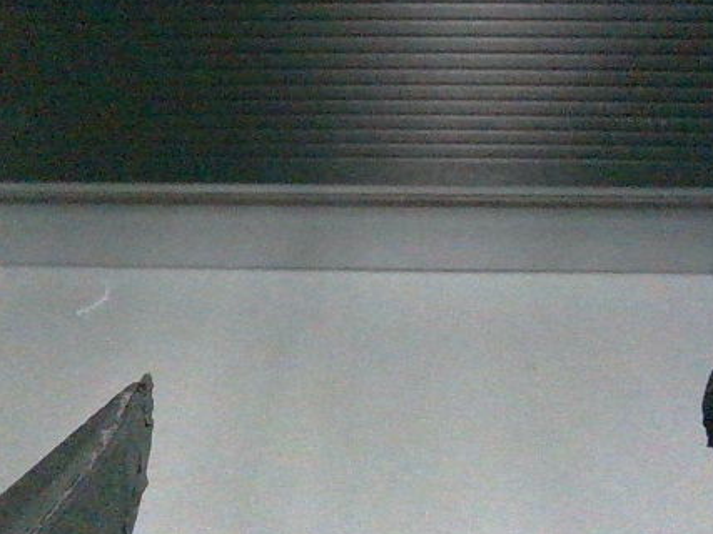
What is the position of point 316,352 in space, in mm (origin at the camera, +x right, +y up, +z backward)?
(-58, -124, -973)

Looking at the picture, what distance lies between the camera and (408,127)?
3.221 ft

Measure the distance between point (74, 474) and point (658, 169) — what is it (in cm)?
103.6

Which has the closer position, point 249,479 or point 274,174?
point 249,479

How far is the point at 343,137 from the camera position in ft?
3.257

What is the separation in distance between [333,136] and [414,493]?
51.5cm

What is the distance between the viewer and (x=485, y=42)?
901 mm

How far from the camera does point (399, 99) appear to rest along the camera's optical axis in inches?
37.79

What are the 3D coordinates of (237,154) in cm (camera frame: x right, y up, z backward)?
(-17.8, 17.1, -100.5)

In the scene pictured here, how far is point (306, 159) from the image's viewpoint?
101.0cm

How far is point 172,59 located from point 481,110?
1.454 feet

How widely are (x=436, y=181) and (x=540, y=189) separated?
0.158 meters

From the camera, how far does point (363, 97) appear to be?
96.0 cm

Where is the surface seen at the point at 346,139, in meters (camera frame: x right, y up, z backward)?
(-0.015, 0.192, -0.995)

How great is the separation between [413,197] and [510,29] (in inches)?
11.29

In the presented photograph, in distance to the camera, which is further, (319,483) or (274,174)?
(274,174)

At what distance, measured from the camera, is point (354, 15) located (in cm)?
89.9

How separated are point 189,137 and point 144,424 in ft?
3.114

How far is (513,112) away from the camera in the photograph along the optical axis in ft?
3.117

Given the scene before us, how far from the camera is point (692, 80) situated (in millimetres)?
913
